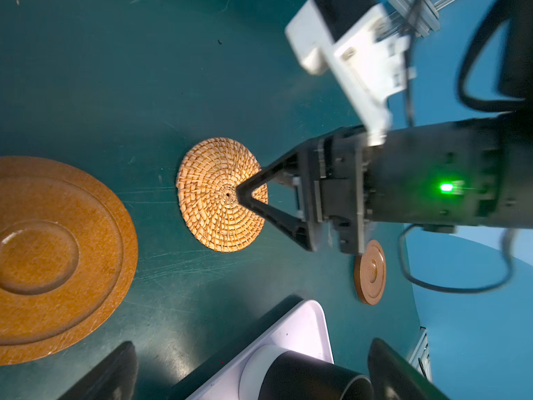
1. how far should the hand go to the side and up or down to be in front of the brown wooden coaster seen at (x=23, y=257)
12.9 centimetres left, then 1.0 centimetres up
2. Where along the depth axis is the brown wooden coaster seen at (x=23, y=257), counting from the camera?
13.1 centimetres
